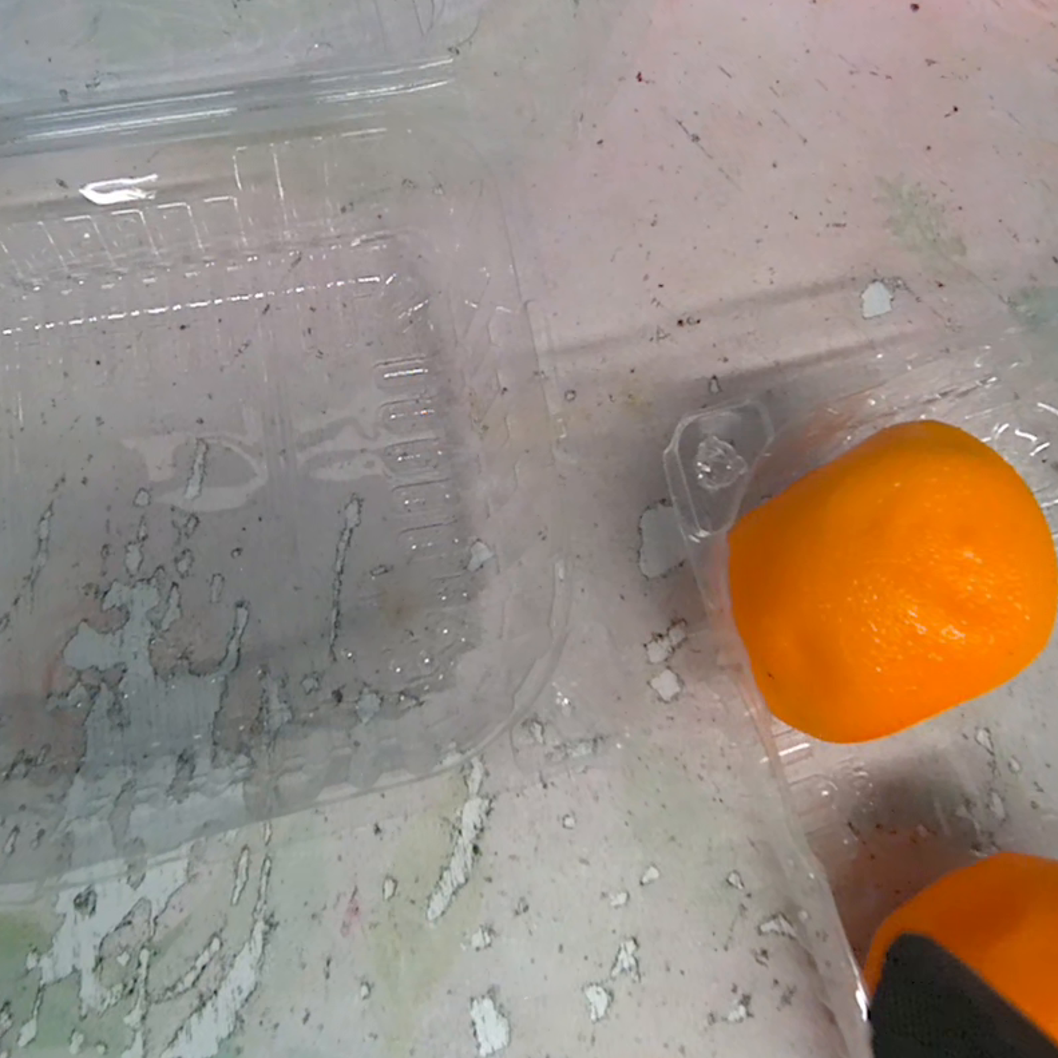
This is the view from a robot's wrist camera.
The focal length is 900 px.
Nearer to camera: the orange located at [895, 571], or the container located at [66, 432]?
orange

I'd like to know the width of the orange located at [895, 571]. Report lengths in millimetres. Roughly is fine. Digits only.
68

